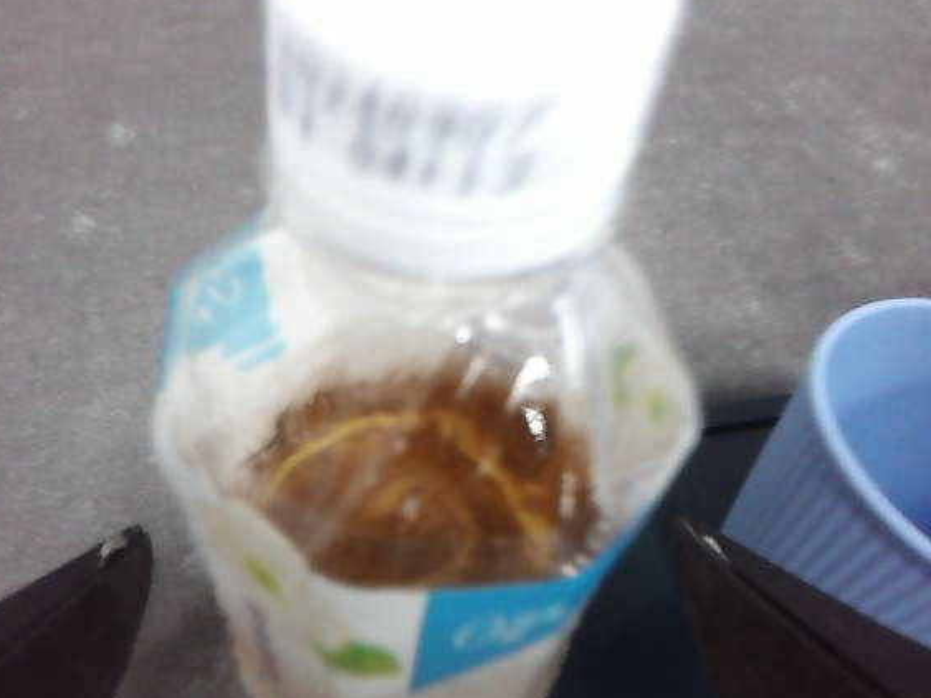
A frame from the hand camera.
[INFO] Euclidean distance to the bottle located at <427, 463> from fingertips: 0.9 in
